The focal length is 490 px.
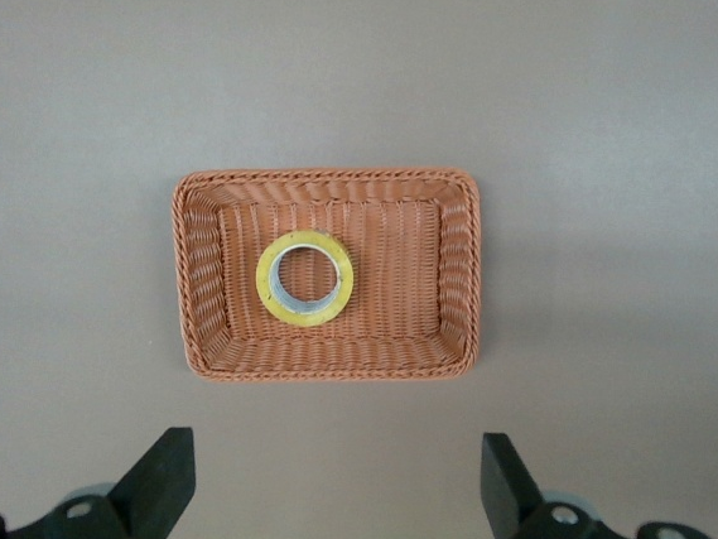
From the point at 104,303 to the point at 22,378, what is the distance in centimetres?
15.3

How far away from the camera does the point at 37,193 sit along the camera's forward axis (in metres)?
0.61

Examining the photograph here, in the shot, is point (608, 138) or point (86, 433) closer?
point (608, 138)

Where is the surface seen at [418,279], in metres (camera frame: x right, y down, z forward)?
(0.075, 0.013, 0.619)

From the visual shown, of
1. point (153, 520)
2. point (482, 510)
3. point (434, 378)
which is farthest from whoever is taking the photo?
point (482, 510)

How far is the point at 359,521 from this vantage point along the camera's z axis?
674mm

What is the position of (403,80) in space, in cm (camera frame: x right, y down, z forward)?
(5.3, -22.7, 58.7)

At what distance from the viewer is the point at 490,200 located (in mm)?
608

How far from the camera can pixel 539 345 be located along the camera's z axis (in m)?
0.64

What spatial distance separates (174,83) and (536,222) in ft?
1.56

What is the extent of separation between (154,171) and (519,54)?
46.4cm

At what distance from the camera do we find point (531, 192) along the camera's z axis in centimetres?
60.7

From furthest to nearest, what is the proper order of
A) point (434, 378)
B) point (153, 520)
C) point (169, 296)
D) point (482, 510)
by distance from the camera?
point (482, 510) > point (169, 296) > point (434, 378) > point (153, 520)

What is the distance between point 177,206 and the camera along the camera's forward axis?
1.799ft

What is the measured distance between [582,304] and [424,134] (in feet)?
0.98

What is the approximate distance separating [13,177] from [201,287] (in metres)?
0.27

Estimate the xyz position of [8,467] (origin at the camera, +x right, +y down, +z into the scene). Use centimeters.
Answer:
(-47.4, 26.8, 66.4)

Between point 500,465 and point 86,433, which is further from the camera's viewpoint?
point 86,433

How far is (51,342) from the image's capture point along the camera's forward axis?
25.12 inches

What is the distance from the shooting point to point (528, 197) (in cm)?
60.8

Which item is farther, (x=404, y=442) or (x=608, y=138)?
(x=404, y=442)

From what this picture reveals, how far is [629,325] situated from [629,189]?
0.577 feet

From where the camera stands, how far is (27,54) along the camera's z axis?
1.920 ft
